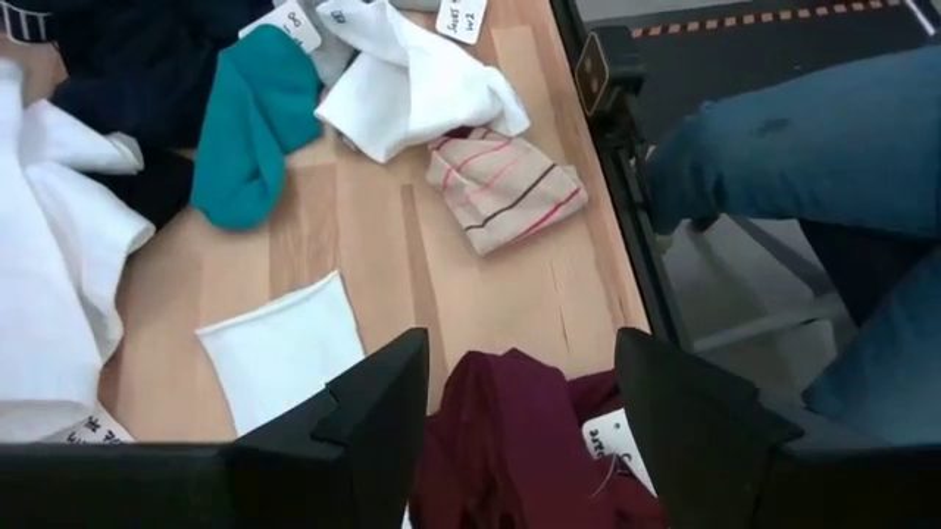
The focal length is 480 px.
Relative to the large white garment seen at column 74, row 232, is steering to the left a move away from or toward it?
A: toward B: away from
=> A
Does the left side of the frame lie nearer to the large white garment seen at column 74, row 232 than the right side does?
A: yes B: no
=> A
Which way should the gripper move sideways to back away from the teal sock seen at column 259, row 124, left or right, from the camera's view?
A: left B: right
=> B
